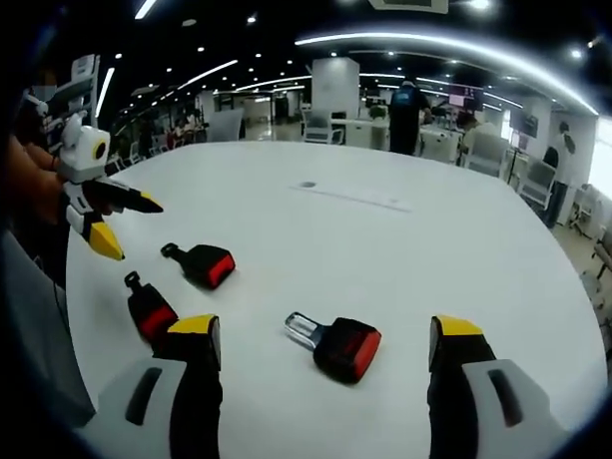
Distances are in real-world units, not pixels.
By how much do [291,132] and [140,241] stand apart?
15.680 ft

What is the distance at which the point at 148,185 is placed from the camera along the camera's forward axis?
0.658 meters

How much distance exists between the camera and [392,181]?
0.562 meters

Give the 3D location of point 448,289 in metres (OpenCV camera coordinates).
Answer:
(0.177, 0.076, 0.212)

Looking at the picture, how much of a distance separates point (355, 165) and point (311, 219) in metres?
0.434

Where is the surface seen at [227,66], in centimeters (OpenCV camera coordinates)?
(-223.0, -445.0, 420.8)

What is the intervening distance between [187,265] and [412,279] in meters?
0.285

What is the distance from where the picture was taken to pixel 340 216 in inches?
15.15

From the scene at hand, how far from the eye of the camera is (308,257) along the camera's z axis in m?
0.284

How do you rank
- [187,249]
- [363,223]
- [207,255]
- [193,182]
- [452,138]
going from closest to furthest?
[207,255], [187,249], [363,223], [193,182], [452,138]

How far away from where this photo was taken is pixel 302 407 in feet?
0.395

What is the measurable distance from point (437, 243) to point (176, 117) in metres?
6.301

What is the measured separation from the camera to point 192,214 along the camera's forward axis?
419mm

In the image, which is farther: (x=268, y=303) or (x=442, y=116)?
(x=442, y=116)

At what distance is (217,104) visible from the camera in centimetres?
485.8

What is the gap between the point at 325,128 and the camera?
2.371 m

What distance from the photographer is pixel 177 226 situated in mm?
376

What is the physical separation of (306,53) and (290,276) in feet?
19.525

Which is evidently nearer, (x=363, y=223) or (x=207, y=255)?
(x=207, y=255)

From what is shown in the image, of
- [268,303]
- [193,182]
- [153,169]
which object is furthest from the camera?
[153,169]

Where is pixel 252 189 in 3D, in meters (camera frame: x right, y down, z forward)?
(-0.140, -0.104, 0.528)

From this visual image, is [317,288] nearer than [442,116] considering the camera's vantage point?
Yes

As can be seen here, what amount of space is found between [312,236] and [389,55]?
5.841m
